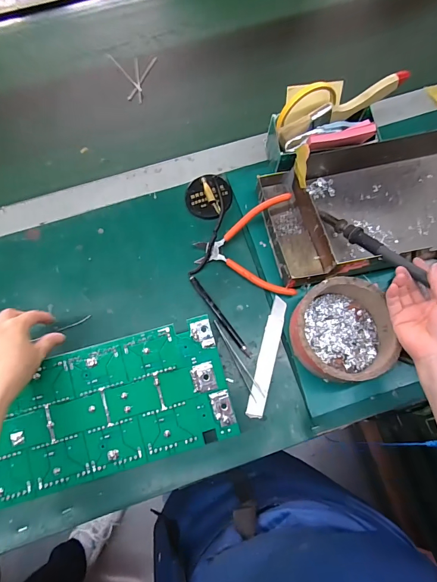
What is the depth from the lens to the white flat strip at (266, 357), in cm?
44.2
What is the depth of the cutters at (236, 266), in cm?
47.3
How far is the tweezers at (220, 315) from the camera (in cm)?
45.9
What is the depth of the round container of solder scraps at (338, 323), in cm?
42.6
